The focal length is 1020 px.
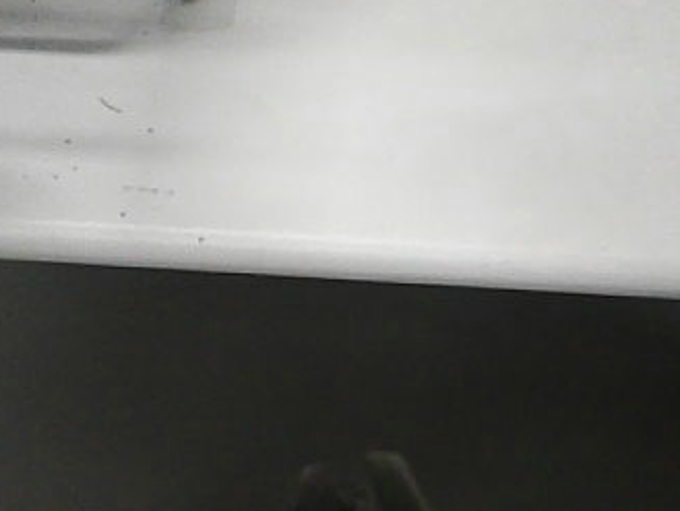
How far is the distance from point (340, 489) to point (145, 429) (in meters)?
1.036

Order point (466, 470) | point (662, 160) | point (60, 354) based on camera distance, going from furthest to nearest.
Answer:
1. point (60, 354)
2. point (466, 470)
3. point (662, 160)

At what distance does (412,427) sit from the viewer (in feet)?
3.550

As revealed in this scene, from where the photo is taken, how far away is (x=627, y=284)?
363 millimetres

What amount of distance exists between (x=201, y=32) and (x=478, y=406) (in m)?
0.740

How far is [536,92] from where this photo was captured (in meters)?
0.396

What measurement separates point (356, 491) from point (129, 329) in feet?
3.536

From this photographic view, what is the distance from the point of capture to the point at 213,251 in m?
0.379

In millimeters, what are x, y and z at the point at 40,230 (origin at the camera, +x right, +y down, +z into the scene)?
(-113, -9, 386)

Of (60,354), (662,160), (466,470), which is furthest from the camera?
(60,354)

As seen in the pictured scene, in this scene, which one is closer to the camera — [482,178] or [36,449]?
[482,178]

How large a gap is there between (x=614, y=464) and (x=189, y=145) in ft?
2.552

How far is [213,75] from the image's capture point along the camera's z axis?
41.0 cm

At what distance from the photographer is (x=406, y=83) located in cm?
40.2

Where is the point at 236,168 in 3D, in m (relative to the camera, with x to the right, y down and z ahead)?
(-0.040, -0.033, 0.391)

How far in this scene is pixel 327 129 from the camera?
0.396 m

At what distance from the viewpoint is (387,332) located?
1.126m

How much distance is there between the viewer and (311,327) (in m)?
1.132

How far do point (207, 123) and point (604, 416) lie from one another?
2.545 ft

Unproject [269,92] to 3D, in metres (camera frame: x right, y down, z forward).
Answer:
(-0.028, -0.065, 0.405)

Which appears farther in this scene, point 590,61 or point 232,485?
point 232,485

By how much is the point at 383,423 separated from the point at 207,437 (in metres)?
0.190
